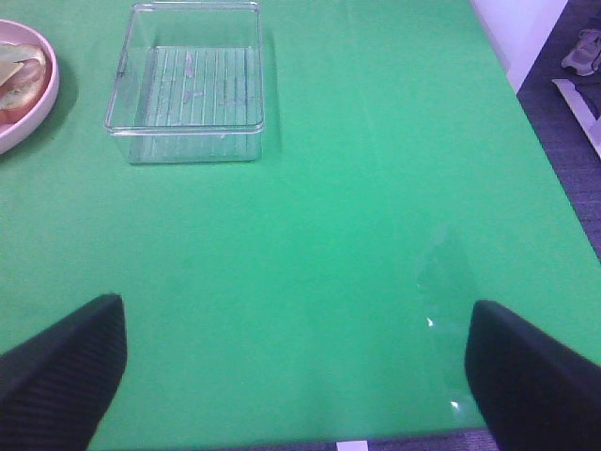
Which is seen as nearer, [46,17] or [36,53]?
[36,53]

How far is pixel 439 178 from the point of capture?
1.419 feet

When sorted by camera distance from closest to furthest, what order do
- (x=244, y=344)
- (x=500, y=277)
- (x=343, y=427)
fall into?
(x=343, y=427), (x=244, y=344), (x=500, y=277)

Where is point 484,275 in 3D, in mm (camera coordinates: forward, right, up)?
(376, 146, -53)

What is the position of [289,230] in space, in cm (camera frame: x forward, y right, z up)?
(39.2, -0.9, -1.8)

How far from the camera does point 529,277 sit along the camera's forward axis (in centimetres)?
37.7

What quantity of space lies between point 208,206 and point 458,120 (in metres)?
0.266

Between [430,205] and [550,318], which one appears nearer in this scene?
[550,318]

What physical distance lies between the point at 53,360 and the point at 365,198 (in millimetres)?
347

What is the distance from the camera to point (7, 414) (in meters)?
0.071

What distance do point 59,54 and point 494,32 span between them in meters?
0.503

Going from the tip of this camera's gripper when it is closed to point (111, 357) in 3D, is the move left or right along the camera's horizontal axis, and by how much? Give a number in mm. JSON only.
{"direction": "left", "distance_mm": 44}

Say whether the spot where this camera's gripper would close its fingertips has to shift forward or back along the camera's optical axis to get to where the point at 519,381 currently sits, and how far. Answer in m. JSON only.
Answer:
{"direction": "back", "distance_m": 0.022}

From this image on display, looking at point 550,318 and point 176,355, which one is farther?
point 550,318

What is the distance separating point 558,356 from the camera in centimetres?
9.1

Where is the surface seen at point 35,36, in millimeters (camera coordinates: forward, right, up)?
(466, -261, 170)

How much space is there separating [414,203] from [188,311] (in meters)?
0.211

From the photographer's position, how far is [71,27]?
53.4 cm

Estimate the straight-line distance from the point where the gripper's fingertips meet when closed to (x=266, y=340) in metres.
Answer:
0.227

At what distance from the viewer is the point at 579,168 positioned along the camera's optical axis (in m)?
1.186

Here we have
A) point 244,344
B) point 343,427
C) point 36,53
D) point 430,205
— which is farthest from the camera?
point 36,53

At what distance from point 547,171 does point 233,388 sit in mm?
341

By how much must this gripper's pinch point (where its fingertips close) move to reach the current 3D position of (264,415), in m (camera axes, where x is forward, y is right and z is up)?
(0.188, -0.024, -0.103)

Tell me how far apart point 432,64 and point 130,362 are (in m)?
0.427

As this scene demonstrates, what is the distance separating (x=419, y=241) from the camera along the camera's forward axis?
0.392m

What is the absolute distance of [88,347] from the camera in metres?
0.098

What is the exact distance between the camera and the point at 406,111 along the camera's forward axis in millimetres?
483
